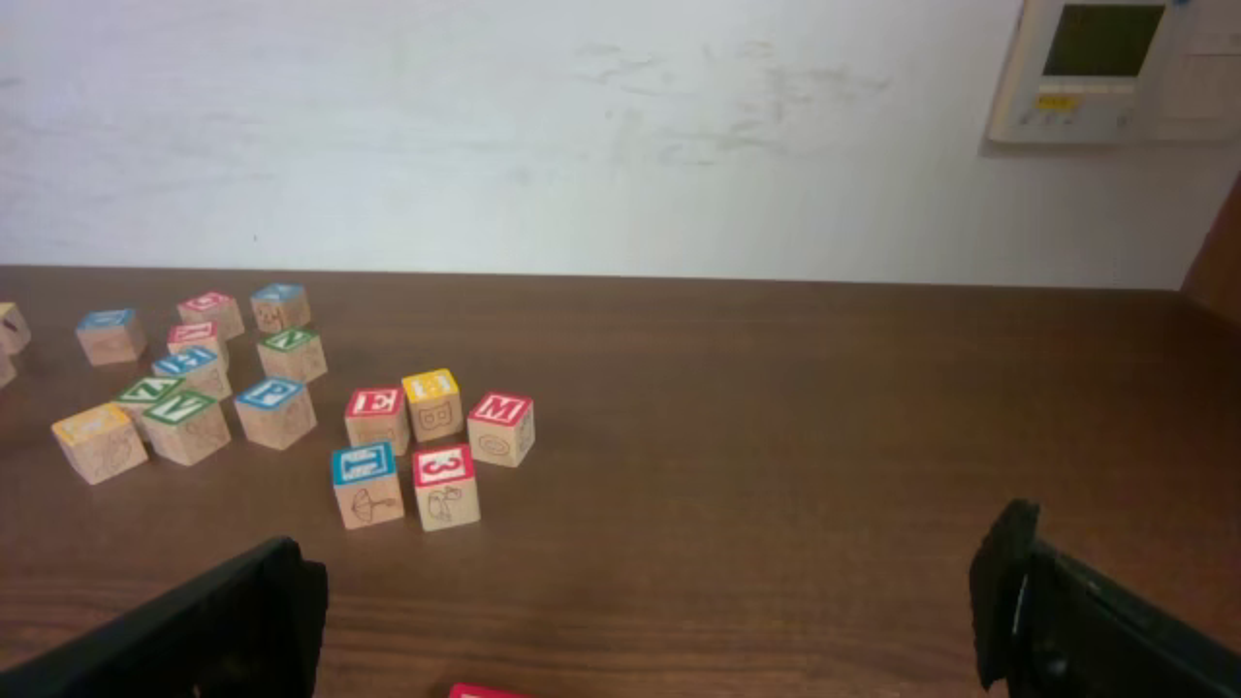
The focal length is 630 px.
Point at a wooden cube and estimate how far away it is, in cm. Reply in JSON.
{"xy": [363, 466], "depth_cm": 32.7}
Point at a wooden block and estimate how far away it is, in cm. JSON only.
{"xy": [97, 435], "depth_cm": 35.1}
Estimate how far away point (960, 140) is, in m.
0.56
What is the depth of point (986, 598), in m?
0.09
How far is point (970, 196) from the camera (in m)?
0.59
